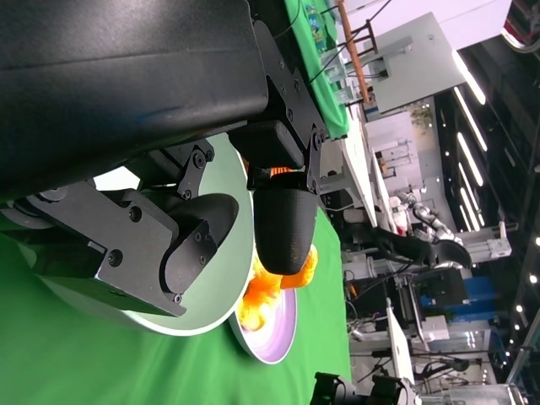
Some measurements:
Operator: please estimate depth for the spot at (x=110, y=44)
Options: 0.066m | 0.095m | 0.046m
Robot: 0.066m
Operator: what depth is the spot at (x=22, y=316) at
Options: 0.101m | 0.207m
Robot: 0.207m
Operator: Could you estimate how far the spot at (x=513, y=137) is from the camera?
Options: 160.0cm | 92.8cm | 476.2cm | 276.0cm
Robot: 476.2cm
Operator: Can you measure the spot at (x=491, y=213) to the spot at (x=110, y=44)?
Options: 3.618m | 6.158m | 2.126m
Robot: 6.158m
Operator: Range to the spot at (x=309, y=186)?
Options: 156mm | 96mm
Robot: 156mm
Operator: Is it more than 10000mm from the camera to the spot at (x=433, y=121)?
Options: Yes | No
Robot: No
